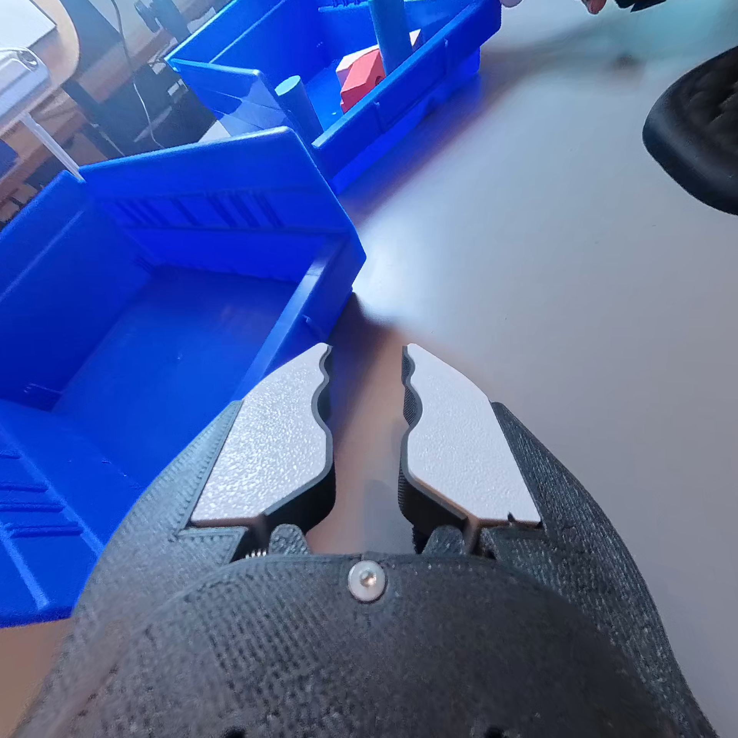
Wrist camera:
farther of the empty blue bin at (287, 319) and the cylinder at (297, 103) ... The cylinder.
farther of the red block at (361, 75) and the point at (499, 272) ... The red block at (361, 75).
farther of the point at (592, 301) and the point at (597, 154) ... The point at (597, 154).
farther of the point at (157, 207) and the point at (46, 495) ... The point at (157, 207).
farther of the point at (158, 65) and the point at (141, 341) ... The point at (158, 65).
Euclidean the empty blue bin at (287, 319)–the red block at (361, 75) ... 0.298 metres.
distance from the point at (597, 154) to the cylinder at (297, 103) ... 0.251 metres.
